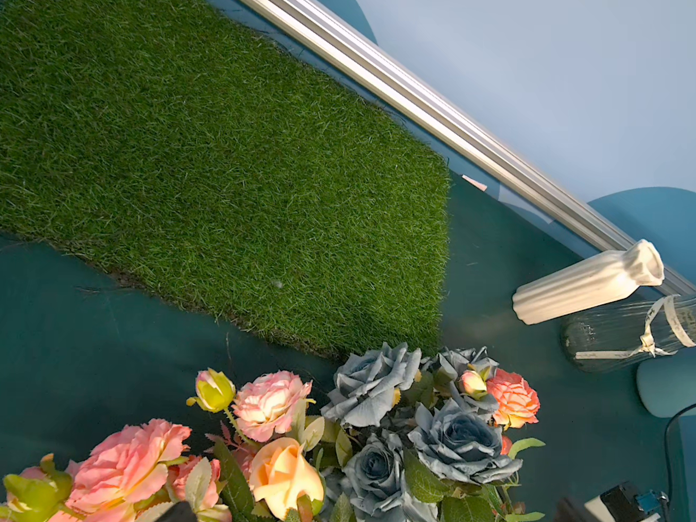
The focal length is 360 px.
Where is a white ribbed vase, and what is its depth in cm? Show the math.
Location: (599, 280)
Opposite edges: (580, 262), (595, 306)
Apparent size = √((595 - 580)² + (306 - 262)²) = 46 px
Physical size ≈ 5.5 cm
Distance from the camera = focal length · physical size / apparent size = 360 · 5.5 / 46 = 43.0 cm
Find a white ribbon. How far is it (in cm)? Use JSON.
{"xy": [666, 302], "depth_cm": 46.7}
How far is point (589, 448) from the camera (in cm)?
54.5
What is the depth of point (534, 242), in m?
0.599
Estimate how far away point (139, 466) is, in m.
0.210
